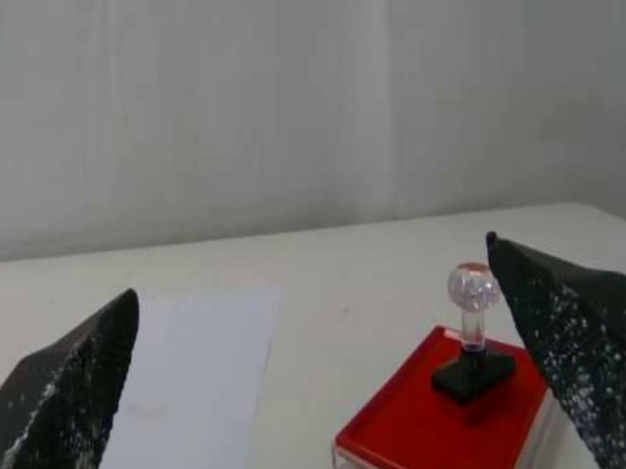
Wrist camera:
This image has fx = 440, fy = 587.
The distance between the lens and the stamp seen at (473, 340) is 27.1 centimetres.
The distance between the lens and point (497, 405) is 26.5 centimetres.
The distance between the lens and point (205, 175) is 66.2 centimetres.
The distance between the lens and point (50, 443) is 7.5 centimetres.
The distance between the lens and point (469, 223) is 62.0 centimetres.
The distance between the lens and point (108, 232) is 68.0 centimetres.
